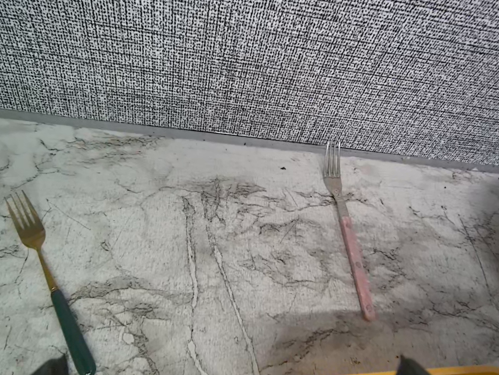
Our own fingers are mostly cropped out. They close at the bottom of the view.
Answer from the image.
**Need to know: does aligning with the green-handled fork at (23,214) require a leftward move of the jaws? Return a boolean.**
true

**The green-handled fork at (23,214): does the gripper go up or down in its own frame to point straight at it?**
It's down.

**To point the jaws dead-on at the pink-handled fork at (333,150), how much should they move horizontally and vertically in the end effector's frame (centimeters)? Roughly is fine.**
Move the gripper 15 cm right and 8 cm down.

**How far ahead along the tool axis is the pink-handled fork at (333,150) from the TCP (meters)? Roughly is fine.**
Around 0.37 m to go.

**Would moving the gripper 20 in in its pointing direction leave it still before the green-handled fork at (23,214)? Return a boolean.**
false

